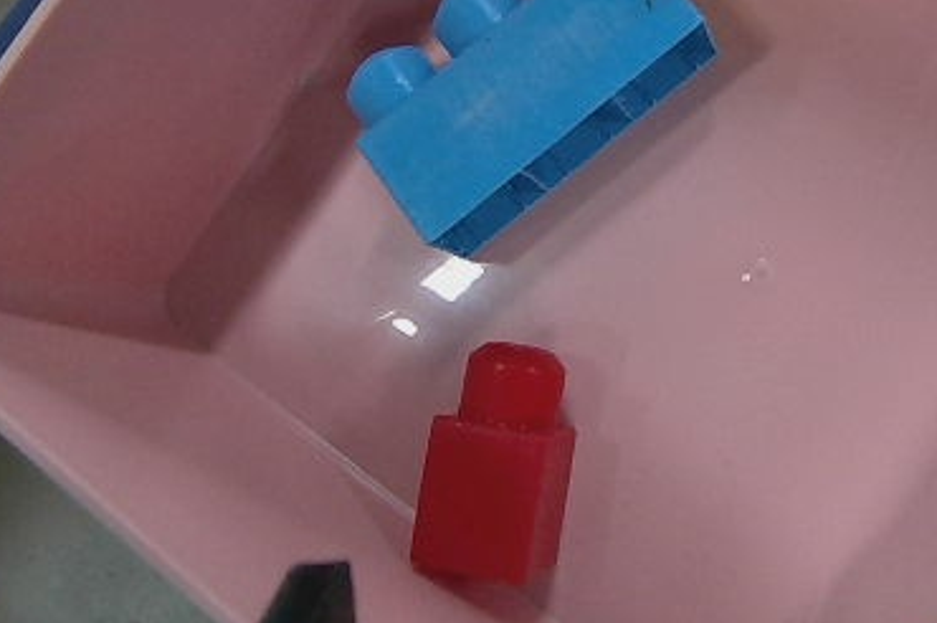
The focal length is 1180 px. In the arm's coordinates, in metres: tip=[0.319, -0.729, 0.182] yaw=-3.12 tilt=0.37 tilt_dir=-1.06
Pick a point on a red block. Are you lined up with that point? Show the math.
Red block: pixel (495, 487)
Spot straight below the gripper: (781, 499)
Gap right in the picture ≈ -0.071 m
Gap up in the picture ≈ 0.007 m
Picture right, in the arm's axes = (cos(yaw), sin(yaw)) = (cos(-3.12), sin(-3.12)) = (-1.000, -0.022)
Picture up, in the arm's axes = (-sin(yaw), cos(yaw)) = (0.022, -1.000)
Move = gap right × picture right + gap up × picture up = -0.071 × (-1.000, -0.022) + 0.007 × (0.022, -1.000) = (0.071, -0.005) m
New position = tip + move = (0.319, -0.729) + (0.071, -0.005) = (0.390, -0.734) m
Length of the move = √(0.071² + (-0.005)²) = 0.071 m
Lined up (within 0.02 m)? 0.071 ≥ 0.02, so no
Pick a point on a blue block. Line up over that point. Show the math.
Blue block: pixel (550, 77)
Spot straight below the gripper: (781, 499)
Gap right in the picture ≈ -0.054 m
Gap up in the picture ≈ 0.112 m
Picture right, in the arm's axes = (cos(yaw), sin(yaw)) = (cos(-3.12), sin(-3.12)) = (-1.000, -0.022)
Picture up, in the arm's axes = (-sin(yaw), cos(yaw)) = (0.022, -1.000)
Move = gap right × picture right + gap up × picture up = -0.054 × (-1.000, -0.022) + 0.112 × (0.022, -1.000) = (0.056, -0.111) m
New position = tip + move = (0.319, -0.729) + (0.056, -0.111) = (0.375, -0.840) m
Length of the move = √(0.056² + (-0.111)²) = 0.124 m
Lined up before the move (within 0.02 m)? 0.124 ≥ 0.02, so no
